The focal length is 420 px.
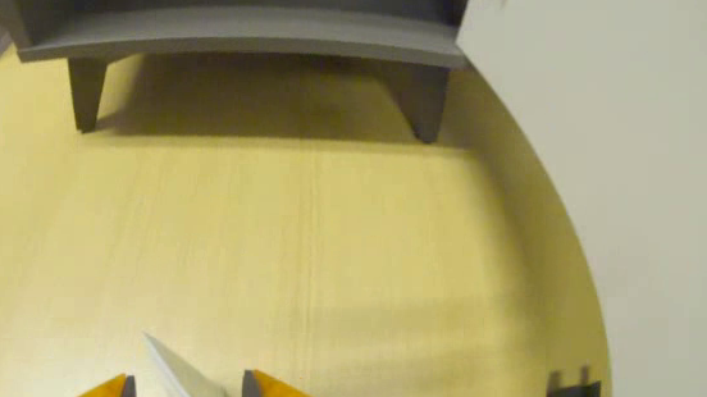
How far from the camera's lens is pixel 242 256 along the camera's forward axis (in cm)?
28.1

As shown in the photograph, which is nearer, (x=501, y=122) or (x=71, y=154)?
(x=71, y=154)

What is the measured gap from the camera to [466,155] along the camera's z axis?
400 millimetres

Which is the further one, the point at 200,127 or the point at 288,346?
the point at 200,127

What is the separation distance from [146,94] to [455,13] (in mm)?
316

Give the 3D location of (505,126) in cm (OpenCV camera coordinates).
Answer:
(17.8, -9.0, 44.8)

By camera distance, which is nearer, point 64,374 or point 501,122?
point 64,374

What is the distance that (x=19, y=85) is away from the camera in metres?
0.364

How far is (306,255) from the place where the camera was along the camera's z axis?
0.293m

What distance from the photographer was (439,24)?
329mm

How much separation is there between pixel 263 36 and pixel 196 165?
0.446 ft

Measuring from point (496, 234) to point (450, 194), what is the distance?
5.7 centimetres

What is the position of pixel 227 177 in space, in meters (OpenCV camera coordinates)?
(-0.100, -0.020, 0.325)

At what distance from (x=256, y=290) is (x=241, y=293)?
0.035ft

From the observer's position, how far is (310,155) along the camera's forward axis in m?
0.358

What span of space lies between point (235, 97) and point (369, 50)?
0.169m

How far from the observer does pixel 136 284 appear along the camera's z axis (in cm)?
24.7

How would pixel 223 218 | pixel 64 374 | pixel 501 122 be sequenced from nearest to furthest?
pixel 64 374 → pixel 223 218 → pixel 501 122

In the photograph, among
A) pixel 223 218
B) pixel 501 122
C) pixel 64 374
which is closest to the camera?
pixel 64 374

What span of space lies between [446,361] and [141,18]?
14.24 inches

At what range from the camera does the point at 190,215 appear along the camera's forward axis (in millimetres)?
293

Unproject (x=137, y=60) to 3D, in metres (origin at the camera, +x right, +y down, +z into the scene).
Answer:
(-0.233, -0.189, 0.414)

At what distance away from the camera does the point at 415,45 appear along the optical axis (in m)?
0.292
